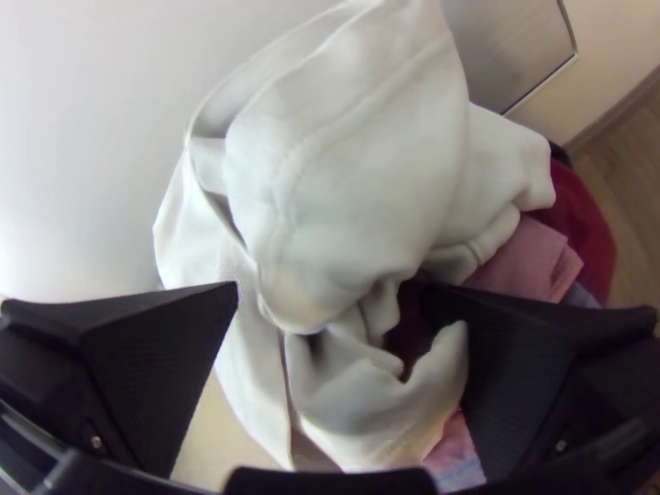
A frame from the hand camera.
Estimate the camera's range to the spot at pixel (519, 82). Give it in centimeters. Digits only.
47.8
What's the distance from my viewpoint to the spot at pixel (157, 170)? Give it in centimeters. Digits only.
50.8
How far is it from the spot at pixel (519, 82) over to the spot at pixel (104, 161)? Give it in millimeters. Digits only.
811
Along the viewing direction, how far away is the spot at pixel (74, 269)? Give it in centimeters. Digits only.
72.8
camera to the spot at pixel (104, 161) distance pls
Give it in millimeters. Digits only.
453
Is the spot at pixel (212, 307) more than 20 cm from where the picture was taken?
no
